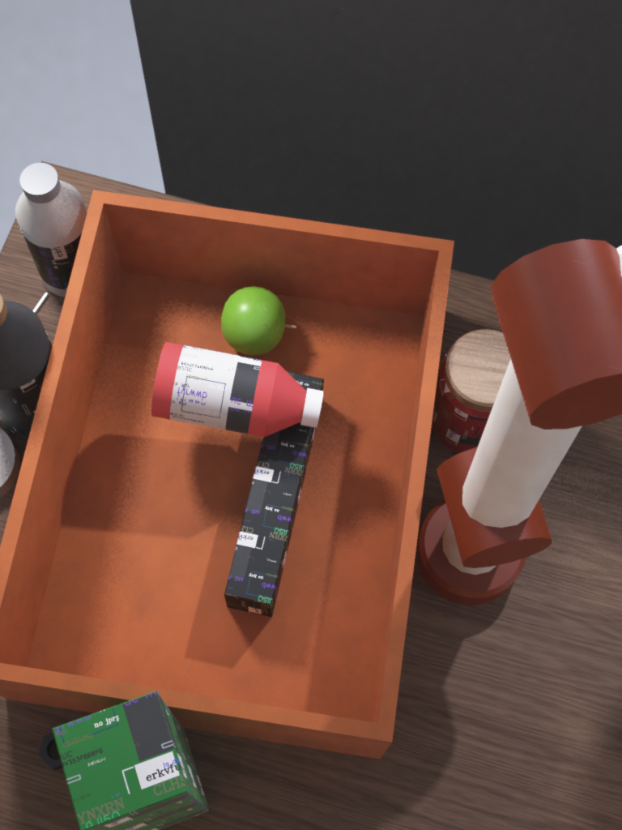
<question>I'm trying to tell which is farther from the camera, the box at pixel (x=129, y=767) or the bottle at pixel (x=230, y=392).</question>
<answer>That would be the bottle.</answer>
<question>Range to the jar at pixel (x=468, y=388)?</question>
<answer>Looks like 36.1 in.</answer>
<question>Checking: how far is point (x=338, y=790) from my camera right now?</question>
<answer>The camera is 35.8 in from point (x=338, y=790).</answer>
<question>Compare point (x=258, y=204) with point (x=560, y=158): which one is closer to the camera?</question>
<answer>Point (x=560, y=158), I think.</answer>
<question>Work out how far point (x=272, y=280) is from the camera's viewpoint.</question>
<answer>Roughly 41.0 in.</answer>
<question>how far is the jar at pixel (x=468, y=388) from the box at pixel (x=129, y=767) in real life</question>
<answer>~15.3 in</answer>
